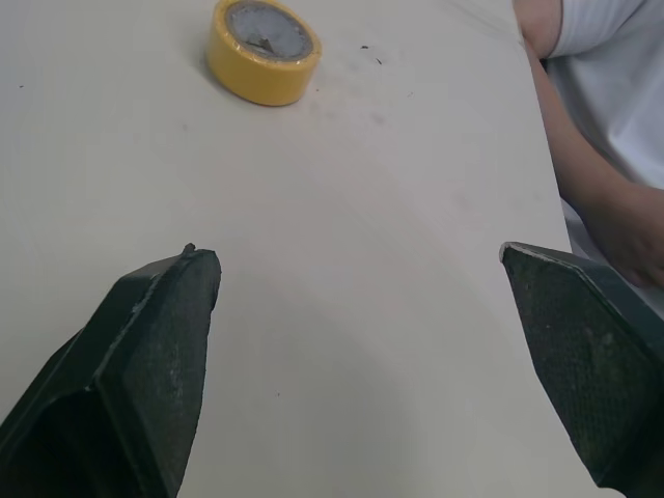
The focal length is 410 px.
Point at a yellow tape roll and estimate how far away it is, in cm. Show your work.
Position in the image: (264, 52)
Edges: (212, 27), (311, 74)
Size in the image = √((311 − 212)² + (74 − 27)²) = 110 px
Physical size ≈ 4.5 cm
Depth = focal length × physical size / size in the image = 410 × 4.5 / 110 = 16.8 cm
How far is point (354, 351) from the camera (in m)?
0.13
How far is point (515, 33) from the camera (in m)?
0.37
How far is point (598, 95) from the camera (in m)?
0.54
